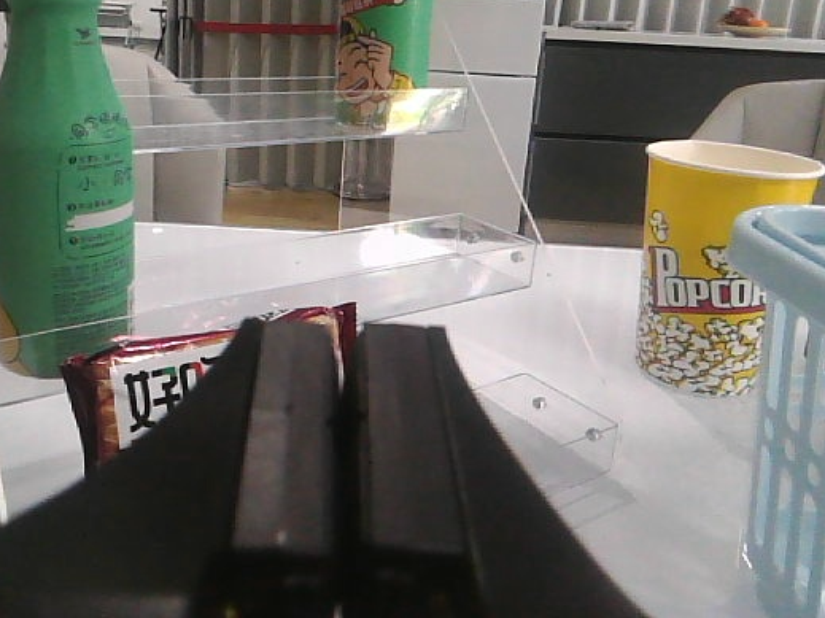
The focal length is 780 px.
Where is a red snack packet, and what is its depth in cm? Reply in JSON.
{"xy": [126, 386], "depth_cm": 32.8}
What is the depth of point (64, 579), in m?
0.060
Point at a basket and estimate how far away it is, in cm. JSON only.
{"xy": [790, 248], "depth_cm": 33.1}
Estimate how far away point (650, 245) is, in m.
0.595
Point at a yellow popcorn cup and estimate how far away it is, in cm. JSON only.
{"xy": [701, 309], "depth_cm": 57.2}
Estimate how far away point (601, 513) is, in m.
0.451
